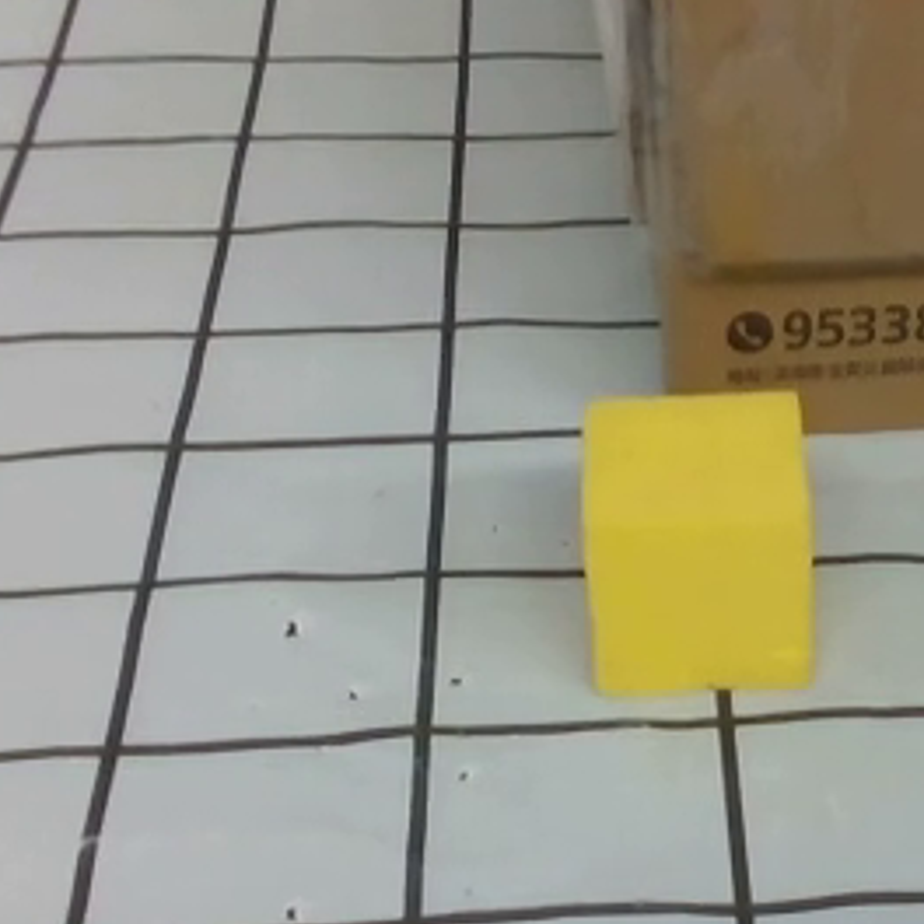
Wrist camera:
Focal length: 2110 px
Give me the range from the camera to the yellow cube.

I'd say 0.328 m.

How wide is the yellow cube, for grasping purposes?

Roughly 0.035 m.

